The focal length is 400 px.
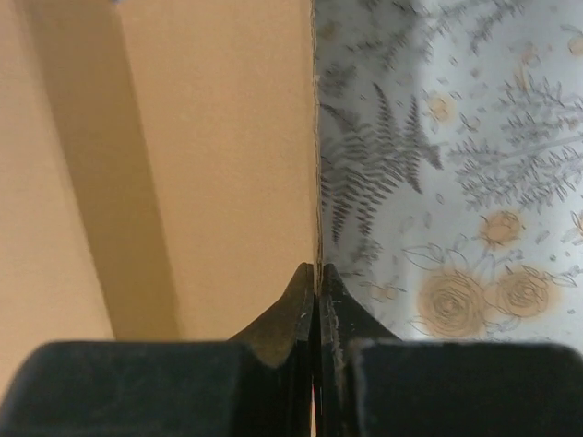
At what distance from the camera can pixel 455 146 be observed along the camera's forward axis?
23.6 centimetres

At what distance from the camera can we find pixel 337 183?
0.273 meters

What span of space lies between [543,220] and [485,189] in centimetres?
3.6

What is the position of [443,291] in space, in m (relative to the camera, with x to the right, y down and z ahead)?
(0.094, 0.046, 0.241)

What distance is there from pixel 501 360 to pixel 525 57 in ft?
0.793

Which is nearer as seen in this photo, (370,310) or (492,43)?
(492,43)

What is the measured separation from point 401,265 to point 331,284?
0.150m

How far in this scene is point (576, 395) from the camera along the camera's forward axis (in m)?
0.029

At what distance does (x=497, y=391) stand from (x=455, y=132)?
0.760 feet

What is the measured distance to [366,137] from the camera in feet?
0.861

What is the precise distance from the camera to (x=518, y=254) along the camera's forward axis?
22.0 cm

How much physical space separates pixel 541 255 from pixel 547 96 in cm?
8.9

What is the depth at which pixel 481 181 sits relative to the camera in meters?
0.229

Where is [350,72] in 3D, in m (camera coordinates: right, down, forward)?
(0.040, -0.098, 0.267)

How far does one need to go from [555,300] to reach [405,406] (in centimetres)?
23.1

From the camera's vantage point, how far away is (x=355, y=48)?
0.869 ft

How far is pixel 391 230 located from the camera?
25.5cm

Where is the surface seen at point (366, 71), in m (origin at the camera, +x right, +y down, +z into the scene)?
(0.050, -0.097, 0.261)

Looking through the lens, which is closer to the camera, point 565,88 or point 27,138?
point 565,88

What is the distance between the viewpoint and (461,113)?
234 millimetres

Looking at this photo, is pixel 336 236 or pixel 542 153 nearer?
pixel 542 153
